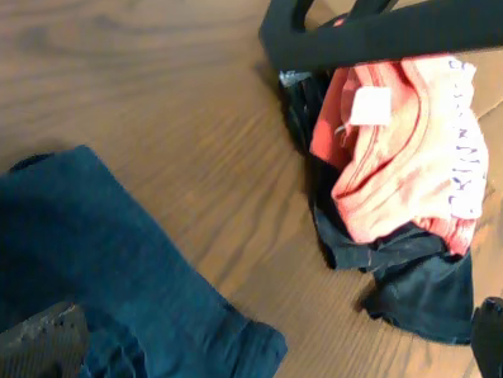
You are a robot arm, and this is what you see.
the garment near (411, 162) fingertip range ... 34.0 centimetres
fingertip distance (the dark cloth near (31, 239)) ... 21.1 centimetres
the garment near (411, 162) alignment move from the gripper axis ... right: 12.9 centimetres, then down: 9.6 centimetres
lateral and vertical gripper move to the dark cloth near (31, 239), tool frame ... left: 14.9 centimetres, then down: 7.0 centimetres
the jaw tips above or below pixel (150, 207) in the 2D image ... below
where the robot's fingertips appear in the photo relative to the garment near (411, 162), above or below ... below
